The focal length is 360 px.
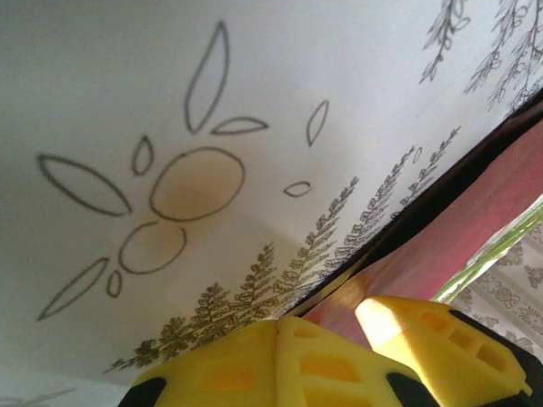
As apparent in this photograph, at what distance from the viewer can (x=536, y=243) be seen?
0.72 meters

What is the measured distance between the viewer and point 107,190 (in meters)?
0.03

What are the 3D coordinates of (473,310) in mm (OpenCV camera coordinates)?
(428, 226, 745)

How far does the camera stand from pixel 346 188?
69mm

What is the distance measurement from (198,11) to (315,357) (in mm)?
65

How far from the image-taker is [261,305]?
0.270 feet

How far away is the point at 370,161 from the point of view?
2.65 inches

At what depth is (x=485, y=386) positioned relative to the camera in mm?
112

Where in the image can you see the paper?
(484, 223)

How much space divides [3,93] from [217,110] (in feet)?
0.06

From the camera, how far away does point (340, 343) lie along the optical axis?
0.246 ft

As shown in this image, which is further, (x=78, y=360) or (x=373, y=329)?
(x=373, y=329)

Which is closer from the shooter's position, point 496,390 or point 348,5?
point 348,5

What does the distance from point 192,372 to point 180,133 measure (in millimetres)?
50

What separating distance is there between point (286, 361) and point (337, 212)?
0.03 metres

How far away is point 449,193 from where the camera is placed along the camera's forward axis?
125 mm

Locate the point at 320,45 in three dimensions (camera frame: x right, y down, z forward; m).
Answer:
(0.005, -0.017, 0.039)

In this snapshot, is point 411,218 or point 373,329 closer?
point 411,218
